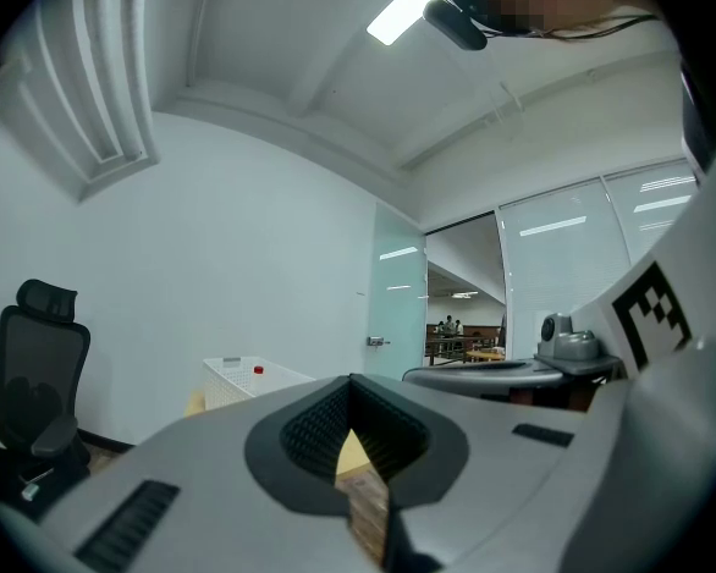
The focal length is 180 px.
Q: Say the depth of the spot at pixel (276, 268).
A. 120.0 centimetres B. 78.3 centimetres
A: A. 120.0 centimetres
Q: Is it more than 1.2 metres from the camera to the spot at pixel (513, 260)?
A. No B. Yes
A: B. Yes
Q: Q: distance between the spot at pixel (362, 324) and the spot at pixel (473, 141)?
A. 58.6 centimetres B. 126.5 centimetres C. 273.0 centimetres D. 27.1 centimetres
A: C. 273.0 centimetres
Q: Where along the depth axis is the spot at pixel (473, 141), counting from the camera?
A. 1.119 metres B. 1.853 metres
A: B. 1.853 metres
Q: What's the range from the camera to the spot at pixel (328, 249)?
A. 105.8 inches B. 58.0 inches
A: B. 58.0 inches
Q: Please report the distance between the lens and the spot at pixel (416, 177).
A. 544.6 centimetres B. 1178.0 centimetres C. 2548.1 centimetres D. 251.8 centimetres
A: D. 251.8 centimetres
